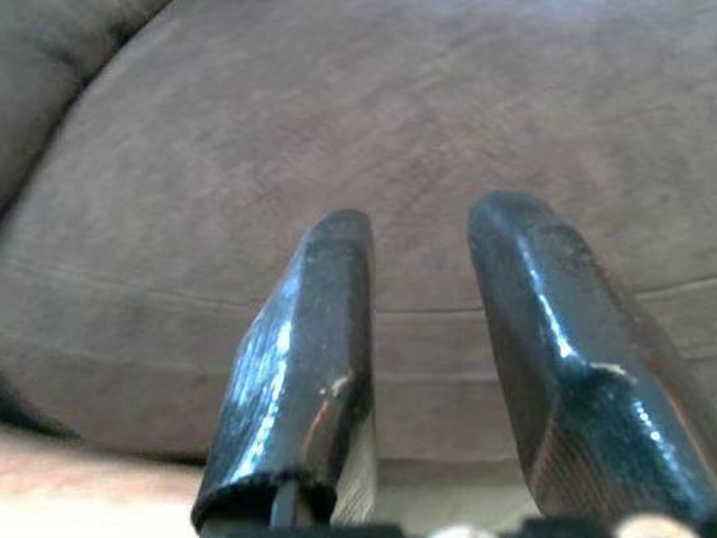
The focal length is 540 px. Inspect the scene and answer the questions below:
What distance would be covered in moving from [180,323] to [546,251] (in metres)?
0.225

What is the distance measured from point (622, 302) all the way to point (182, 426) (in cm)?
29.2

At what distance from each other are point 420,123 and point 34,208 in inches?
7.90

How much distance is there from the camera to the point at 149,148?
0.907 ft

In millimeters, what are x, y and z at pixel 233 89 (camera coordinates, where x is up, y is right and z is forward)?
(99, -68, 286)

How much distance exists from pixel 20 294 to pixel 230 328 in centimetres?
10.9

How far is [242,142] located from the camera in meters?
0.267

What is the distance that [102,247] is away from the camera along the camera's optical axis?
0.263 m

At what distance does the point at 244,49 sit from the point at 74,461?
0.274 meters

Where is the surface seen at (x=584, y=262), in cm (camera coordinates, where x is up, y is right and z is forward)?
(0.1, 2.9, 6.8)

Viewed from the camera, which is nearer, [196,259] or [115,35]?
[196,259]

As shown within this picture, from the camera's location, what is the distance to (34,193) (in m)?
0.277

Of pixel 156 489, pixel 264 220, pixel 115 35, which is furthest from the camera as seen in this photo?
pixel 115 35

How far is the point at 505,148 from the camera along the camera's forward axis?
0.788 feet

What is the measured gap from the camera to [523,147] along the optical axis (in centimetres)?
23.9

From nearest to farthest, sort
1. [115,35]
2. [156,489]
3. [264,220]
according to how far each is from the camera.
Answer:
[264,220] < [156,489] < [115,35]

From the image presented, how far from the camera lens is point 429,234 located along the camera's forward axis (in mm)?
240

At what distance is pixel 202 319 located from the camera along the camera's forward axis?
0.854 ft

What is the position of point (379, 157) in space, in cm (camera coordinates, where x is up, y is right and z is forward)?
(5.3, 1.0, 24.9)

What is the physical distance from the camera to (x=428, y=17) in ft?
0.943

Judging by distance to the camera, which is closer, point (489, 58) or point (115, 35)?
point (489, 58)

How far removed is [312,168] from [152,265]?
90mm
